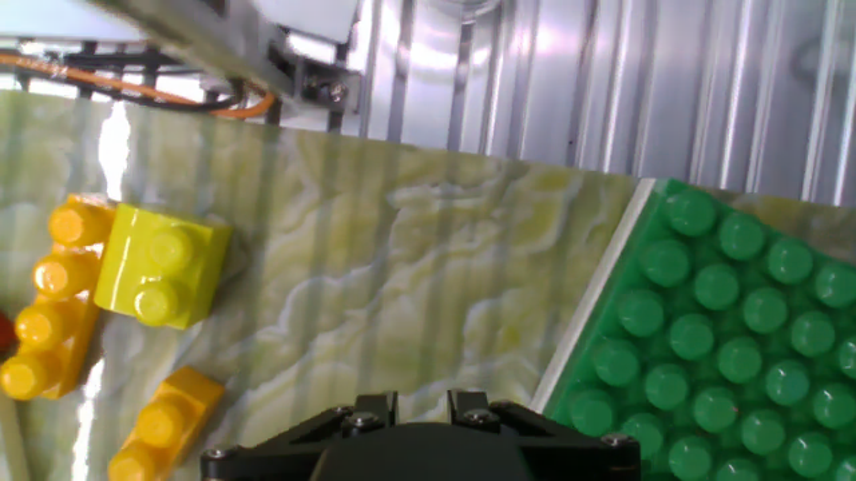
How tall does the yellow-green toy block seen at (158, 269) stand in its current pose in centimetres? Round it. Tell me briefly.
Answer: It's 6 cm tall.
